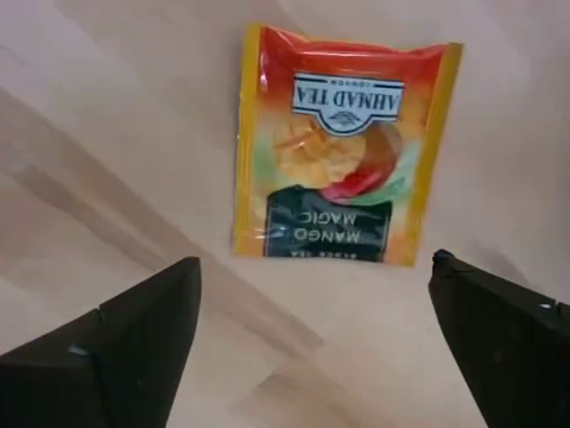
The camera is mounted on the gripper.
[request] In the image seen by the wrist camera, must the arm shift upward or downward to aim at the red-and-yellow tea sachet? Tell me briefly.
[reply] Looks like up.
[request] Report the distance the red-and-yellow tea sachet lies ahead of the fingertips along the gripper's heading. Give it in m. Tell me briefly.
[reply] 0.027 m in the pointing direction.
[request] Which direction and how far sideways to align the fingertips with the red-and-yellow tea sachet? Give it in m. Answer in a sentence.
[reply] It comes to 0.006 m right.
